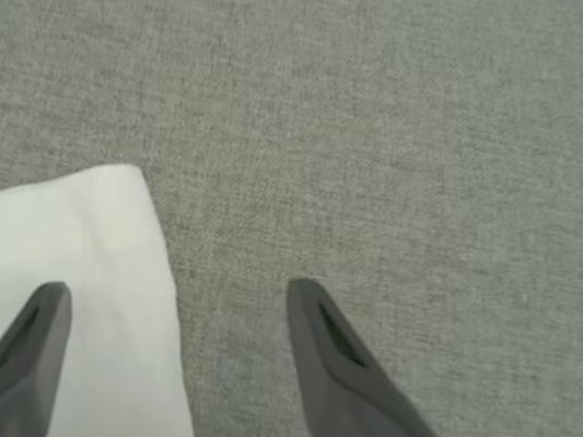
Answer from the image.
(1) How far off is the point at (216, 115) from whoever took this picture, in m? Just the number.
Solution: 0.134
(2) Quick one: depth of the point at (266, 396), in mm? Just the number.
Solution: 116
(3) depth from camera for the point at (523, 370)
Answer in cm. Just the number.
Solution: 14.1
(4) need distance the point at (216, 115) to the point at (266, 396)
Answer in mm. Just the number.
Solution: 68
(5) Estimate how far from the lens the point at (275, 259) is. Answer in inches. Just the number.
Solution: 5.0
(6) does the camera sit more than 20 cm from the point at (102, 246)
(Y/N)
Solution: N
